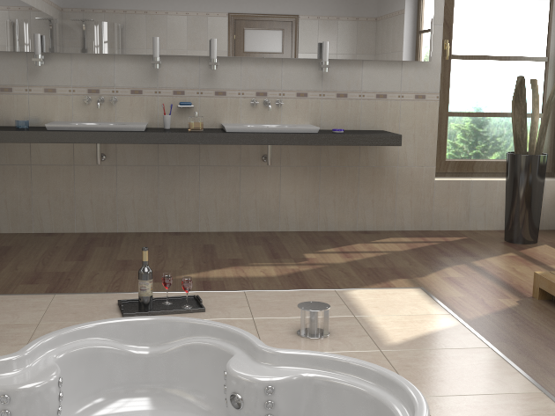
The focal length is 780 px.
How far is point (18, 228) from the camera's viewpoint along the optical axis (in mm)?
5712

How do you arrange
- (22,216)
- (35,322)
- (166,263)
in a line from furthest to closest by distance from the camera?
(22,216), (166,263), (35,322)

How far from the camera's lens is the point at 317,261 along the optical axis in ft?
16.3

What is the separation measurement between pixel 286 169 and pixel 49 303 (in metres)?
2.42

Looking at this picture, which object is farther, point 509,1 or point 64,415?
point 509,1

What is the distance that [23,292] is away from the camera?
4.15 m

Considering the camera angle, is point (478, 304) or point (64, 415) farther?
point (478, 304)

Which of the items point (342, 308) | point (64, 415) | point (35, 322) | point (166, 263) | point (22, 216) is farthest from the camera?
point (22, 216)

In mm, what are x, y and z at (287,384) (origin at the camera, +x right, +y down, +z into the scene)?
(41, 715, 3149)

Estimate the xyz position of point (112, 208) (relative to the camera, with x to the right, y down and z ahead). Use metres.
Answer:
(-1.22, 0.01, 5.77)

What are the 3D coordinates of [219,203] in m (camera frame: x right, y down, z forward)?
(-0.43, -0.03, 5.87)

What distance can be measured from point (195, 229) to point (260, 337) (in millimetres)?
2490

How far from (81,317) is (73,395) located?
0.41 m

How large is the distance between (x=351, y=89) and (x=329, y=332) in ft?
9.00

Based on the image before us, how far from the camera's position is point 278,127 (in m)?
5.44

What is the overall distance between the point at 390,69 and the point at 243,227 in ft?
5.33

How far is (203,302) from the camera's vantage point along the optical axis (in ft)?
13.2

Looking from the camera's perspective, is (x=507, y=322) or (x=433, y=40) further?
(x=433, y=40)

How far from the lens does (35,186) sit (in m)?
5.68

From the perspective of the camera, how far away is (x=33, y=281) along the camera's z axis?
4365 mm

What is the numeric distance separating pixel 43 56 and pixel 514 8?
357 cm

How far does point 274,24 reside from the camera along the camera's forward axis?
222 inches

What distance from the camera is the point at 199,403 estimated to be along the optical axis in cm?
360
